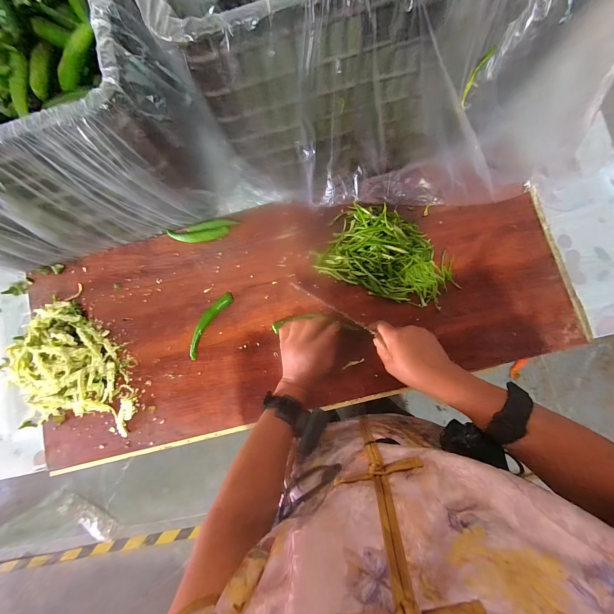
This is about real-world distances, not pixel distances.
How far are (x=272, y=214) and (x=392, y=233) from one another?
23.2 centimetres

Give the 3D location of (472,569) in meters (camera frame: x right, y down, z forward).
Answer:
(0.107, 0.170, 0.168)

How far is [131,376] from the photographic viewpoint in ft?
1.598

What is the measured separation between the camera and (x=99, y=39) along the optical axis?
264 mm

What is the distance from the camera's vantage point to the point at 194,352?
48.1 centimetres

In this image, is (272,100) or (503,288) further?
(503,288)

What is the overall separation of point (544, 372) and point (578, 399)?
16.1cm

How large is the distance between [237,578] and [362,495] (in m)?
0.116

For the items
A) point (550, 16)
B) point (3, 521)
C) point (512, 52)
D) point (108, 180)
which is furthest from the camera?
point (3, 521)

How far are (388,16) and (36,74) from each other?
42.0 cm

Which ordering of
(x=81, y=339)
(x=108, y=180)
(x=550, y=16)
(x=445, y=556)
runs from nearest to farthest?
1. (x=445, y=556)
2. (x=550, y=16)
3. (x=108, y=180)
4. (x=81, y=339)

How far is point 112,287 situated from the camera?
0.511 m

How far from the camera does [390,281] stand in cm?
44.8

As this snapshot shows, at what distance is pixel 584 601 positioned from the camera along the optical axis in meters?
0.147

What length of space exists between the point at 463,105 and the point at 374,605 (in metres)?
0.516

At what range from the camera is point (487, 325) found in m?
0.453

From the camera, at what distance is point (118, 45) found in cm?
27.0

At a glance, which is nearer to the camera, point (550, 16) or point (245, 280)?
point (550, 16)

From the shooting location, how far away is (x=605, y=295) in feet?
1.499

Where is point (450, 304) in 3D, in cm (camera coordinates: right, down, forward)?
(25.5, -0.4, 46.1)

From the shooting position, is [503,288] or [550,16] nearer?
[550,16]

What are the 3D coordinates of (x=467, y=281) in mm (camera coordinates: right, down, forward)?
(286, -45, 462)

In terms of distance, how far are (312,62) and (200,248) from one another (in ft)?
1.143
